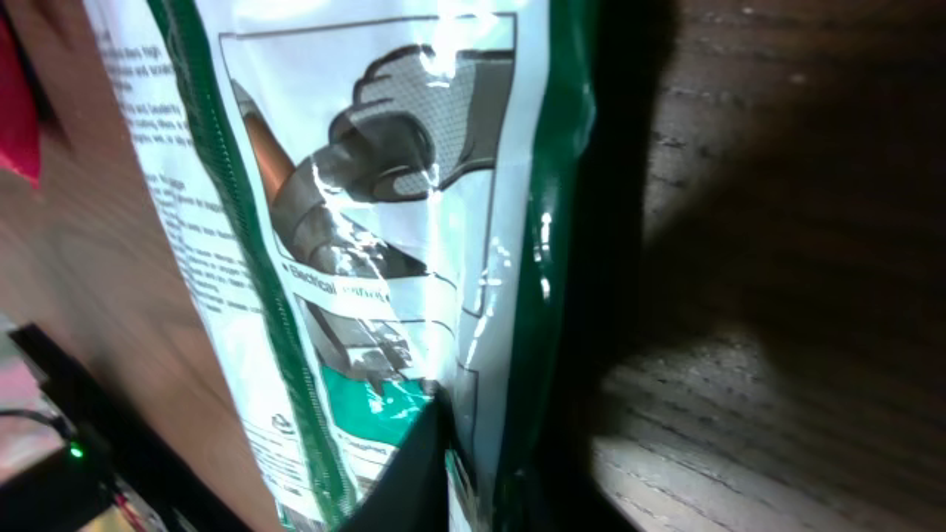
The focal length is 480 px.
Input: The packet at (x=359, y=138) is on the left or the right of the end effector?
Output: left
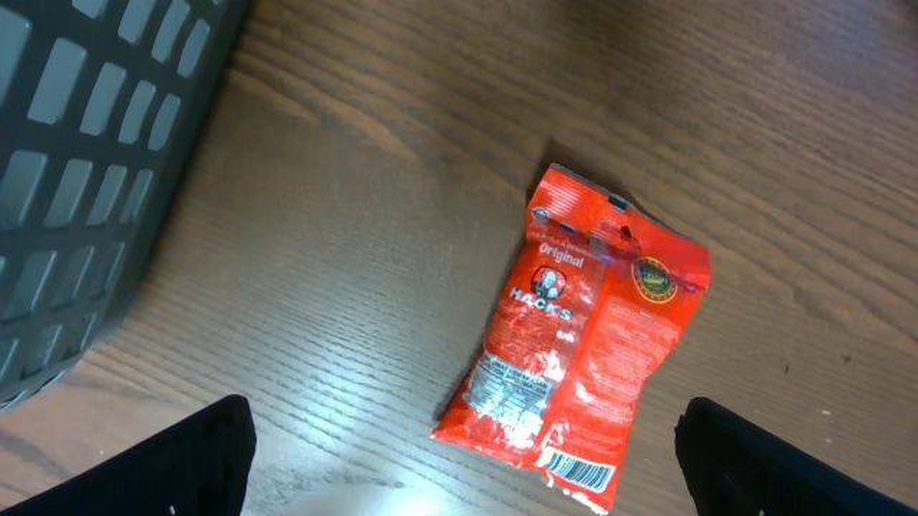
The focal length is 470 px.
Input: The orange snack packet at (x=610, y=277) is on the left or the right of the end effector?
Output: right
